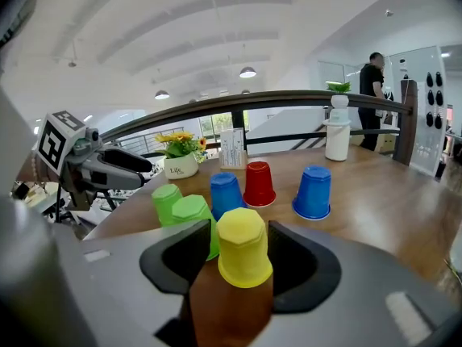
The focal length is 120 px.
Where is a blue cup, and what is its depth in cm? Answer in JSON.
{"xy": [226, 196], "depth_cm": 19.7}
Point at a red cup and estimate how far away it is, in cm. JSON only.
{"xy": [259, 194], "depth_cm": 23.6}
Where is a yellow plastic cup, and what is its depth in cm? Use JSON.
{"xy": [244, 265], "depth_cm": 10.2}
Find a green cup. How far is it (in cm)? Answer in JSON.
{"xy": [190, 207], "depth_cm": 14.1}
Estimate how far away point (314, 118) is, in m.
1.96
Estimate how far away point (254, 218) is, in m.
0.11
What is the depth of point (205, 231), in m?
0.09
